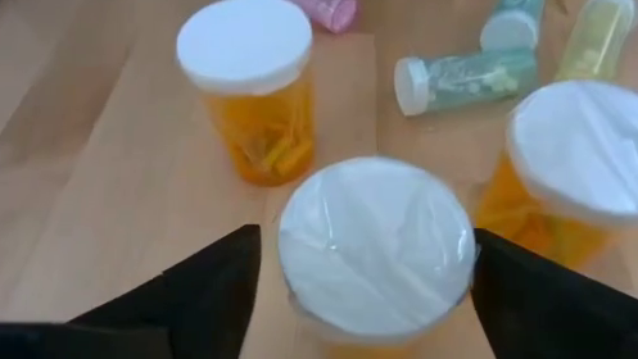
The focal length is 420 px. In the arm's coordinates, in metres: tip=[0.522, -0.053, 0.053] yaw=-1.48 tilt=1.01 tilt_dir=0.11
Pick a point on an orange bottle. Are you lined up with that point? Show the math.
Orange bottle: pixel (376, 259)
Spot straight below the gripper: (364, 247)
Error right in the image ≈ 0.002 m
Error up in the image ≈ -0.009 m
Image right, in the arm's axes = (cos(yaw), sin(yaw)) = (cos(-1.48), sin(-1.48)) = (0.091, -0.996)
Image up, in the arm's axes = (-sin(yaw), cos(yaw)) = (0.996, 0.091)
Move = error right × image right + error up × image up = 0.002 × (0.091, -0.996) + (-0.009) × (0.996, 0.091) = (-0.009, -0.003) m
Goal = tip + move = (0.522, -0.053) + (-0.009, -0.003) = (0.513, -0.056) m
Distance to move = √((-0.009)² + (-0.003)²) = 0.009 m
Lined up (within 0.02 m)? 0.009 < 0.02, so yes
